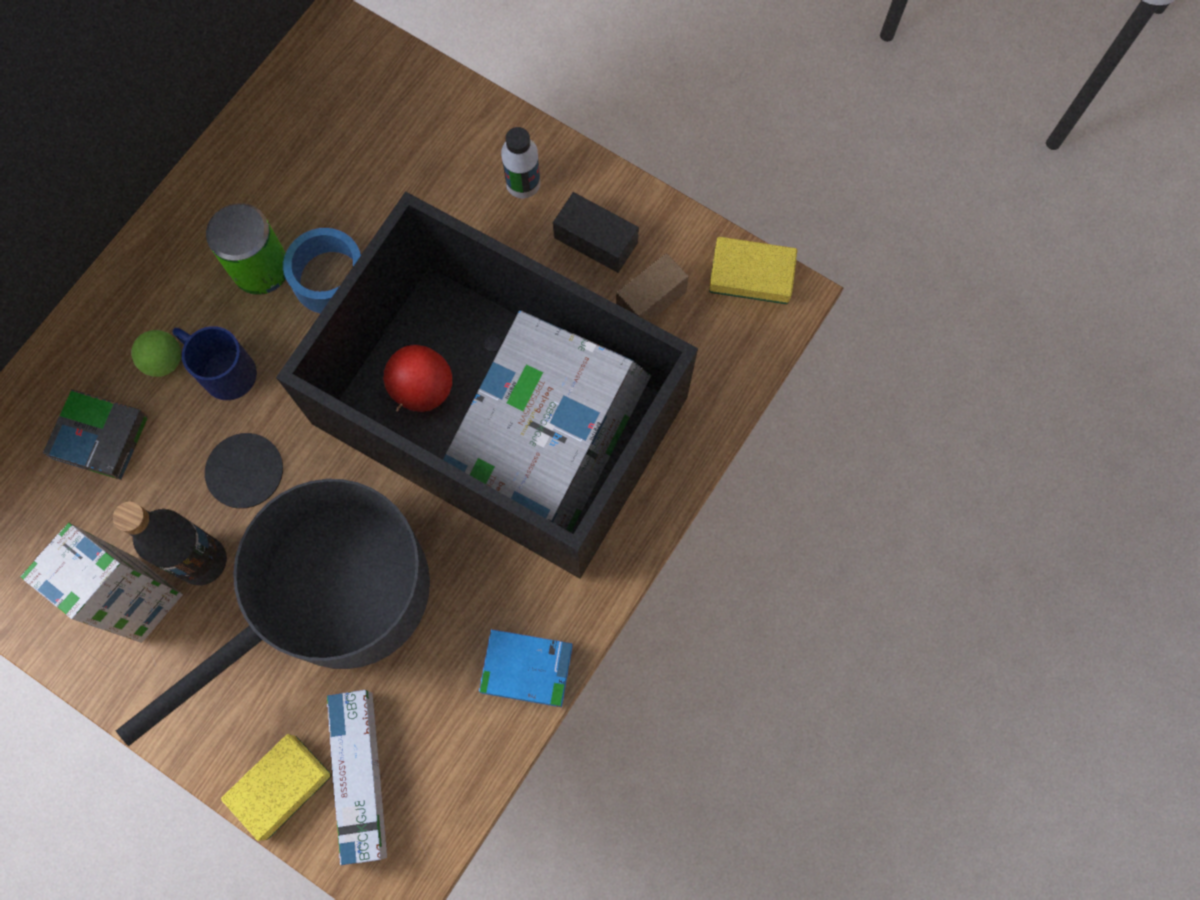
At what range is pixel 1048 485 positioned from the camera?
2.09m

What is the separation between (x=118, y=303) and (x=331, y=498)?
0.40 metres

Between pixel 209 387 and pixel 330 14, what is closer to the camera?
pixel 209 387

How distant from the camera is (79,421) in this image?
1.44 m

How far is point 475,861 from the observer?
6.289 feet

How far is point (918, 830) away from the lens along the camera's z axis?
75.97 inches

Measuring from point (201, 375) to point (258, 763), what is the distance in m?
0.47

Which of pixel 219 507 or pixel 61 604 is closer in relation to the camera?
pixel 61 604

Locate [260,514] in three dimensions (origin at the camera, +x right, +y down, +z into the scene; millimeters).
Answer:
(-373, 71, 1324)

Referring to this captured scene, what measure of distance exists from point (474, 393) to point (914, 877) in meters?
1.08

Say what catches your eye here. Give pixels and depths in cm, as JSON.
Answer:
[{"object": "mug", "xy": [215, 359], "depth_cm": 149.0}, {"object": "pot", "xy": [316, 586], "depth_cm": 141.1}]

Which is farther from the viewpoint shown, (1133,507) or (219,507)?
(1133,507)

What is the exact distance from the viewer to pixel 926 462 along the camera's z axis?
2100 mm

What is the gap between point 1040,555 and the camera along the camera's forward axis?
6.739 feet

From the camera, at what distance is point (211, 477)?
4.751 feet

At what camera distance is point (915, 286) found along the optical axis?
7.194 feet

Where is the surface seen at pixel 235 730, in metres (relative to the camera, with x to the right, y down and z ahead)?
(-0.414, 0.319, 1.369)

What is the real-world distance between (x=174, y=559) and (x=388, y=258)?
0.41 m
